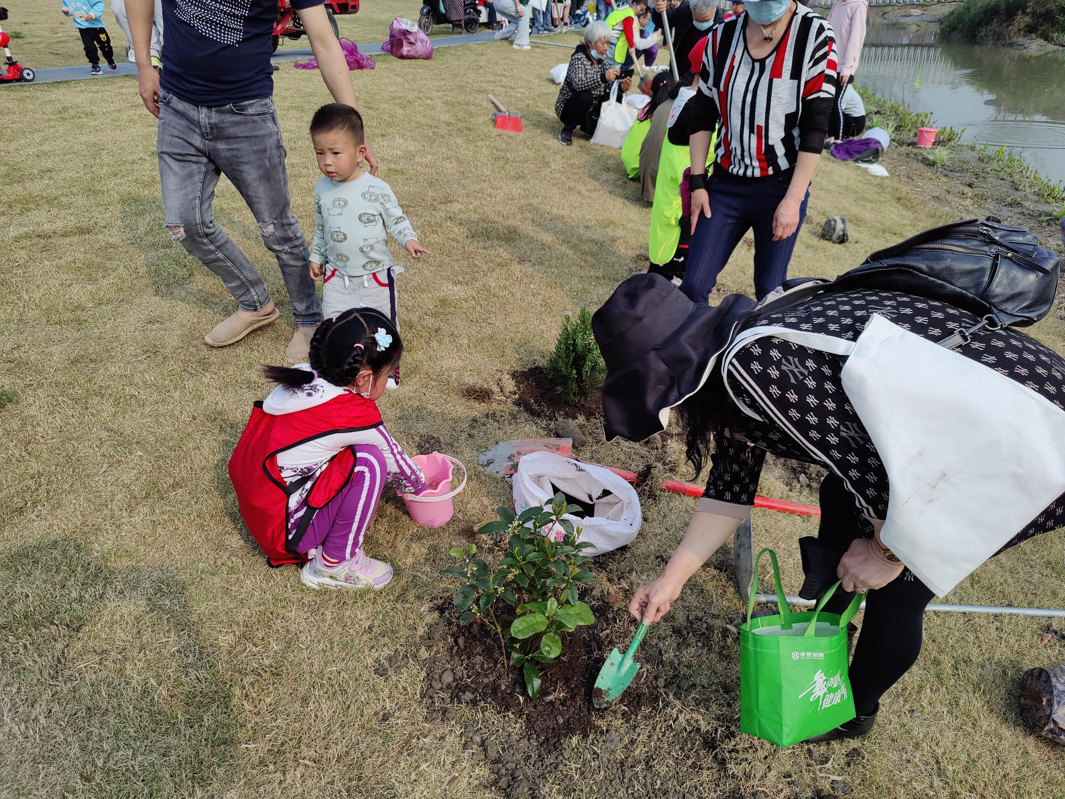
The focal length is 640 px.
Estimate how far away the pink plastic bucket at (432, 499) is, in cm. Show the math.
Endpoints: (446, 455), (417, 523)
Real size ≈ 29.2 cm
Size in pixels = √((446 - 417)² + (523 - 455)²) = 74 px
Depth = focal length · real size / size in pixels = 640 · 29.2 / 74 = 252.5 cm
